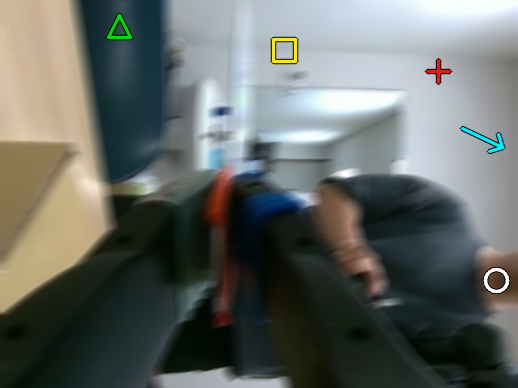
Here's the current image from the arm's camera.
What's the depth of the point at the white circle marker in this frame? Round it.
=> approximately 105 centimetres
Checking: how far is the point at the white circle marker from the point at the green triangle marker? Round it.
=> approximately 97 centimetres
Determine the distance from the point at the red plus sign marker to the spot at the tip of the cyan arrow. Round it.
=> approximately 59 centimetres
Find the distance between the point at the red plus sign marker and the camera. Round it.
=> approximately 268 centimetres
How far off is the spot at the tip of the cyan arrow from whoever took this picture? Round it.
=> approximately 266 centimetres
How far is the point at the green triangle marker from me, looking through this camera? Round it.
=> approximately 50 centimetres
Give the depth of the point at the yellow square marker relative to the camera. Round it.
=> approximately 271 centimetres
